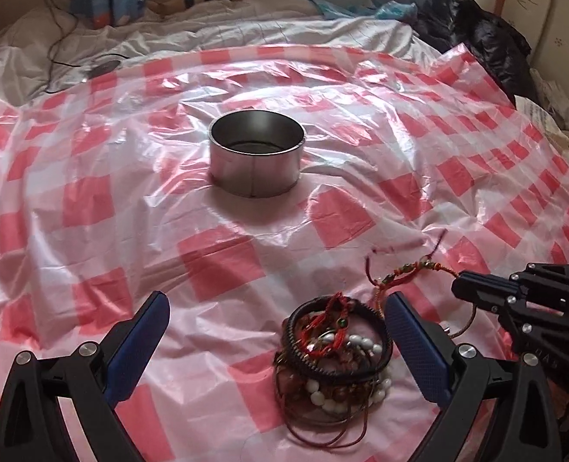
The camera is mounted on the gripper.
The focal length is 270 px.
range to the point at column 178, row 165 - 26cm
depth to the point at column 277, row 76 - 42cm
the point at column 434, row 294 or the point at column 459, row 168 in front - The point at column 434, row 294
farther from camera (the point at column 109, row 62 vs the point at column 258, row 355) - The point at column 109, row 62
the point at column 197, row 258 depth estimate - 20cm
